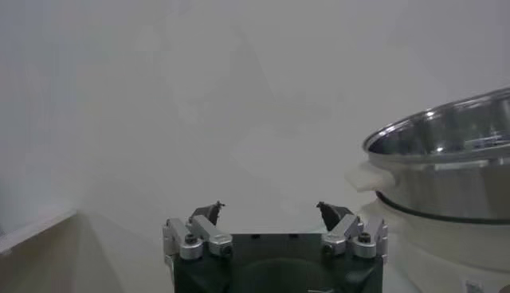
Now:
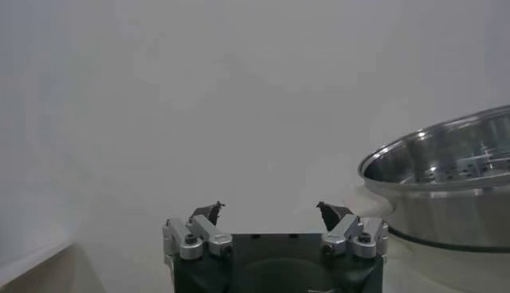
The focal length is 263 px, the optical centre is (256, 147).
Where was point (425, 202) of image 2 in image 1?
[429, 175]
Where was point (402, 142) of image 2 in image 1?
[409, 121]
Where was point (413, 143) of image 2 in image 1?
[420, 123]
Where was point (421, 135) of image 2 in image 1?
[430, 115]
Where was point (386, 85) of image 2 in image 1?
[396, 65]
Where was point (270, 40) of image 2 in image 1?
[278, 15]
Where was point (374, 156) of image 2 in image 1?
[379, 134]
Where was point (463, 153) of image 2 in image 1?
[471, 134]
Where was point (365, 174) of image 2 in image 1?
[370, 149]
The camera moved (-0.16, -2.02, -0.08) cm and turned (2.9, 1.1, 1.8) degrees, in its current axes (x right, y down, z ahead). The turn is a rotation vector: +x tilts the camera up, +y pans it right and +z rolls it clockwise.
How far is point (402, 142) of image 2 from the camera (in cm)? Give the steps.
Match in image 1: (409, 121)
Lens distortion: small
Without the rotation = (409, 121) rotated by (-2.9, -1.1, -1.8) degrees = (401, 130)
Disparity in y = 130 - 142 = -12 px
Pixels from centre = 130 - 147 = -17 px
Depth = (focal length * move down - pixels from centre * move ahead) / disparity = (263 * (-2.02) - (-17) * (-0.08)) / (-12) = (-531.26 - 1.36) / (-12) = -532.62 / (-12) = 44.4 cm
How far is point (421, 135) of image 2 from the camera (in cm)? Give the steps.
Match in image 1: (430, 115)
Lens distortion: small
Without the rotation = (430, 115) rotated by (-2.9, -1.1, -1.8) degrees = (421, 123)
Disparity in y = 123 - 135 = -12 px
Pixels from centre = 123 - 147 = -24 px
Depth = (focal length * move down - pixels from centre * move ahead) / disparity = (263 * (-2.02) - (-24) * (-0.08)) / (-12) = (-531.26 - 1.92) / (-12) = -533.18 / (-12) = 44.4 cm
